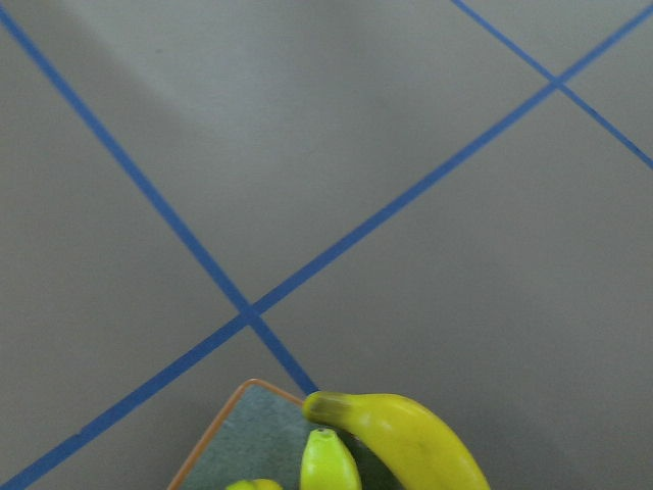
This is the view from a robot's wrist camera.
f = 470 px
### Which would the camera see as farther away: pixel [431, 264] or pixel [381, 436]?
pixel [431, 264]

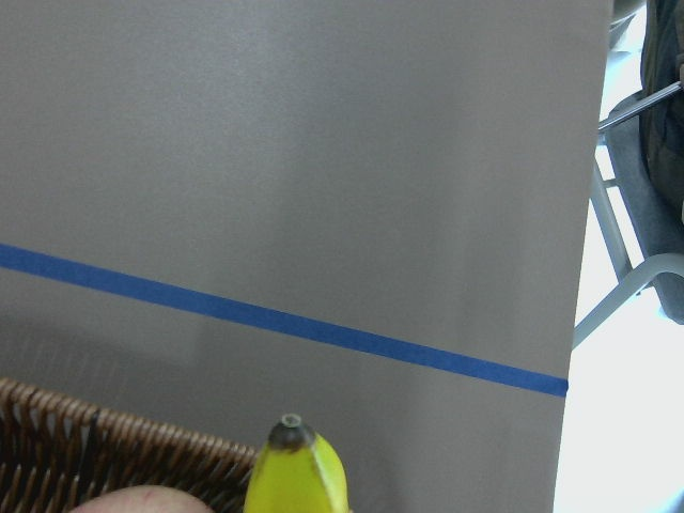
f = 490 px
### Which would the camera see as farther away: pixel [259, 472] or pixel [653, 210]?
pixel [653, 210]

